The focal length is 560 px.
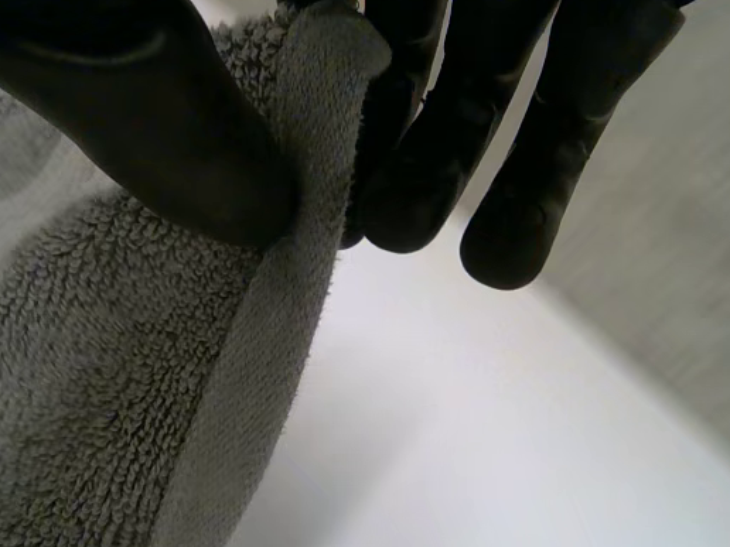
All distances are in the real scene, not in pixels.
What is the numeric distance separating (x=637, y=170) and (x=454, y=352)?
0.915ft

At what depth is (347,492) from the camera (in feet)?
1.186

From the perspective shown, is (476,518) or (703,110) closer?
(476,518)

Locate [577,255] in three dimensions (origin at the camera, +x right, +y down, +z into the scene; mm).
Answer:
(235, -20, 636)

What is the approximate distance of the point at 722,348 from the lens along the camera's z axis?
58.8 centimetres

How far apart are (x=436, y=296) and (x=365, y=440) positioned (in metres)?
0.185

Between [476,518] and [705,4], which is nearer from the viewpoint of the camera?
[476,518]

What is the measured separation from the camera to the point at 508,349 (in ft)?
1.786

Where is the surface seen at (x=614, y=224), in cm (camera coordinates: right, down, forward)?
(26.4, -5.2, 61.1)

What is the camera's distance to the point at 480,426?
0.459 meters

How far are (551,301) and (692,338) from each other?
0.470ft

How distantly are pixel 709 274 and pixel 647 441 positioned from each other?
179 millimetres

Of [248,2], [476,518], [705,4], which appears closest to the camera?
[476,518]

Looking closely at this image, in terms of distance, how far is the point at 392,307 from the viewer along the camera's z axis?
49.6 cm

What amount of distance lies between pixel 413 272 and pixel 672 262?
274 mm

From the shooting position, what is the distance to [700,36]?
1.778 ft

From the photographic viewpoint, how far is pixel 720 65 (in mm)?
539

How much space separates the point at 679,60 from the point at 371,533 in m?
0.514

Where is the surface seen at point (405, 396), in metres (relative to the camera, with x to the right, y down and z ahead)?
(0.031, 0.097, 0.441)

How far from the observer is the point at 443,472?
1.348 ft

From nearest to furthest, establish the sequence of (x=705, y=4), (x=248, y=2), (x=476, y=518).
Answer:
(x=476, y=518), (x=705, y=4), (x=248, y=2)

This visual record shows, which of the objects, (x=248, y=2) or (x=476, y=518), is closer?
(x=476, y=518)

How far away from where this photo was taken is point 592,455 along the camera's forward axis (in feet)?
1.639
